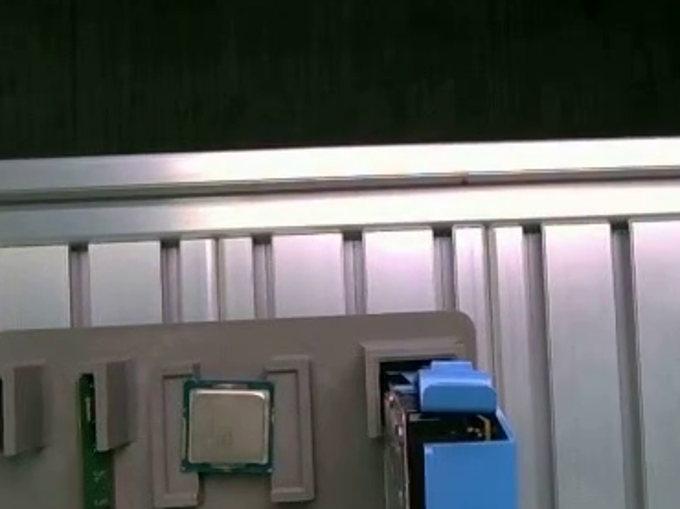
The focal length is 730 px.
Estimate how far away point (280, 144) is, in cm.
109.8
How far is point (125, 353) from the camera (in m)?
0.303
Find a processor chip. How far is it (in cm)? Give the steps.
Position in the image: (228, 414)
Opposite edges: (228, 381), (228, 471)
Size in pixels = 471 - 381 = 90 px
True size ≈ 3.6 cm
Depth = focal length · true size / size in pixels = 730 · 3.6 / 90 = 29.2 cm
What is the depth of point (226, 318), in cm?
31.3
